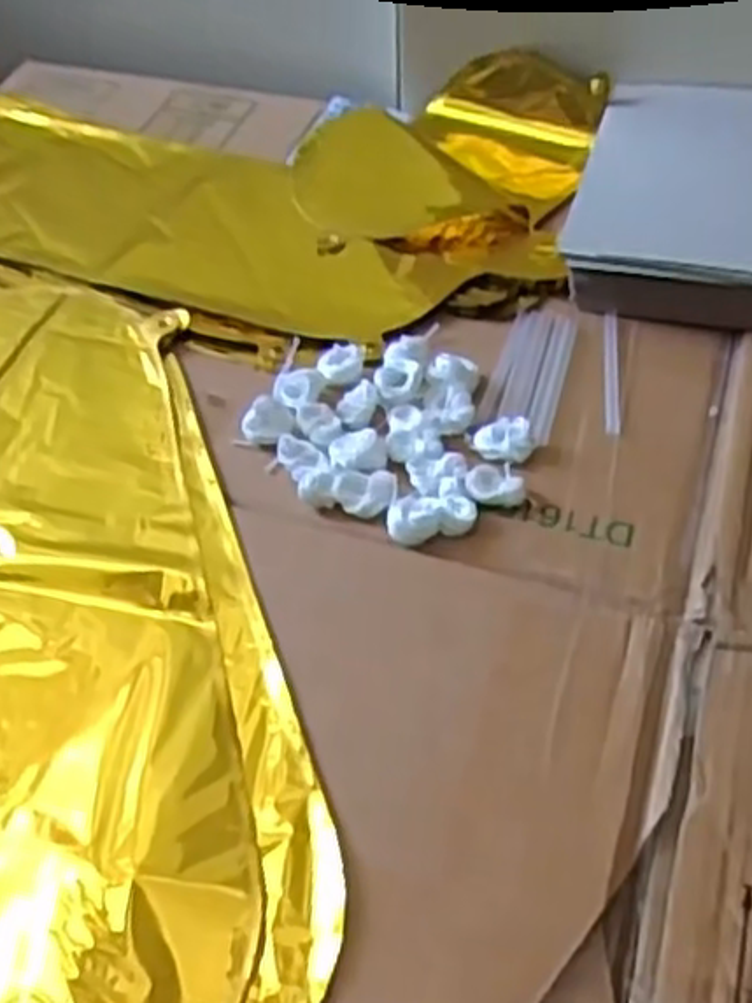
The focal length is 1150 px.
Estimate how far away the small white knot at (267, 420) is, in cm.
49.5
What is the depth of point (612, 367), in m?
0.52
